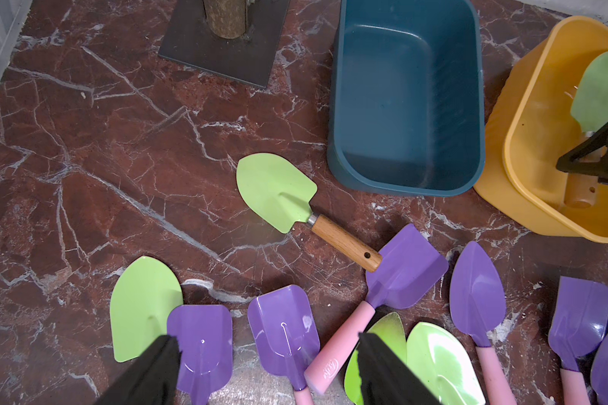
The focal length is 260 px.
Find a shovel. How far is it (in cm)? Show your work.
Position in the image: (279, 312)
Endpoints: (265, 370), (314, 356)
Apparent size = √((314 - 265)² + (370 - 356)²) = 51 px
Physical size ≈ 5.4 cm
Distance = focal length · physical size / apparent size = 260 · 5.4 / 51 = 27.5 cm
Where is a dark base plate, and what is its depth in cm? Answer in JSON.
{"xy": [241, 58], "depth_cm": 33.7}
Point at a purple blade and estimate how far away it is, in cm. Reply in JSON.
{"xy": [200, 325], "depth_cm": 26.9}
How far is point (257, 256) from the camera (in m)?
0.302
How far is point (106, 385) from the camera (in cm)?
26.9
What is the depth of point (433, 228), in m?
0.325
